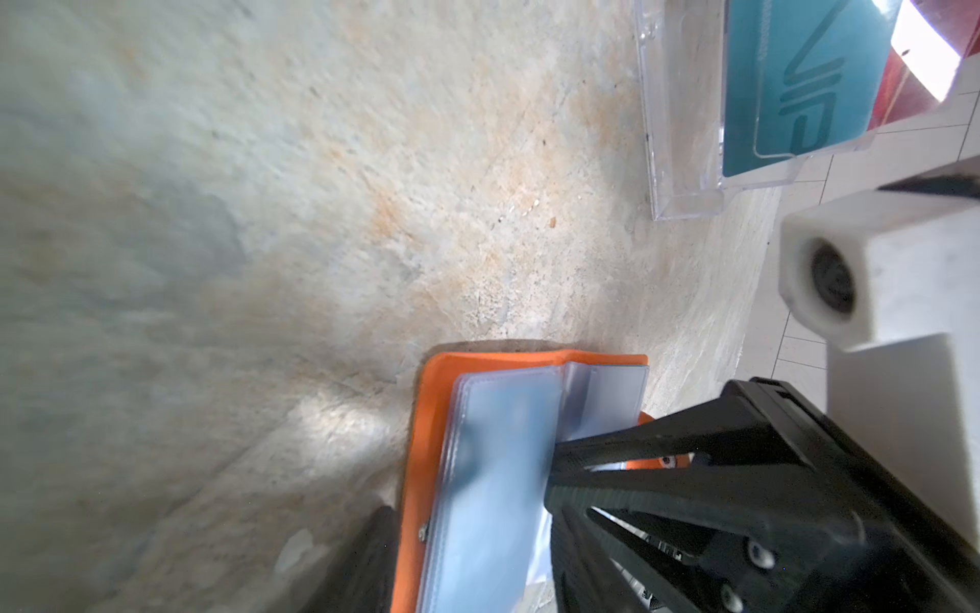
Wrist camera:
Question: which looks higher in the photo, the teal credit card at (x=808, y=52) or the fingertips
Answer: The teal credit card at (x=808, y=52).

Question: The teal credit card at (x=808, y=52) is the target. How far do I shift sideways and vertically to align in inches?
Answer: 5.5 right; 4.7 up

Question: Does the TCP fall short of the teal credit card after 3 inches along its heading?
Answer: Yep.

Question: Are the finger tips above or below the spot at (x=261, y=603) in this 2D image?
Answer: Above.

